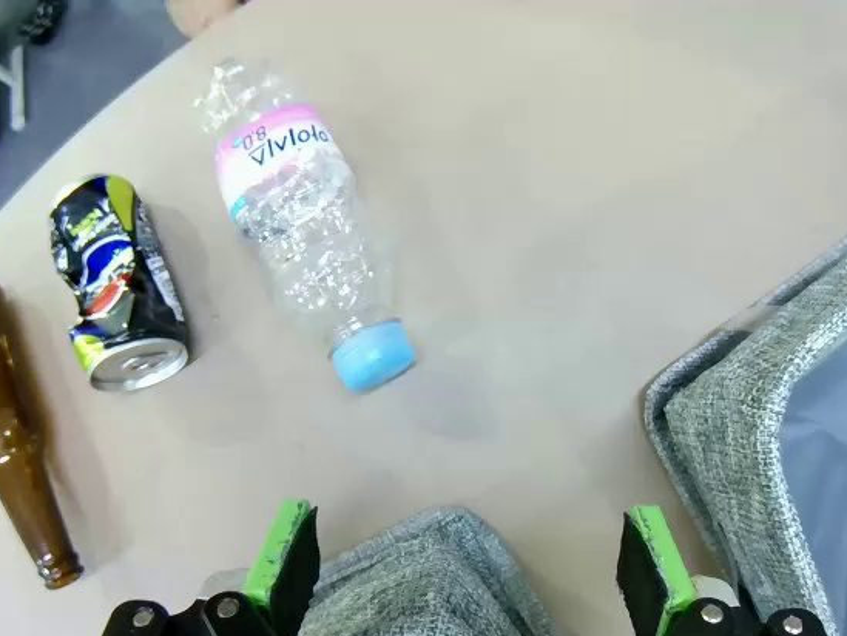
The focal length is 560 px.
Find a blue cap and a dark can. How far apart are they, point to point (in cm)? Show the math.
Blue cap: at (378, 354), depth ≈ 22.1 cm
Dark can: at (128, 335), depth ≈ 22.5 cm
Offset in the image plane ≈ 11.5 cm
Depth offset = 22.5 - 22.1 = 0.4 cm
Straight-line distance = sqrt(offset in the image plane^2 + depth offset^2) = sqrt(11.5^2 + 0.4^2) = 11.5 cm
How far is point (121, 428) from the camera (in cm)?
26.4
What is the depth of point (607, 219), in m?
0.24
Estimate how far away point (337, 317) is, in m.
0.25
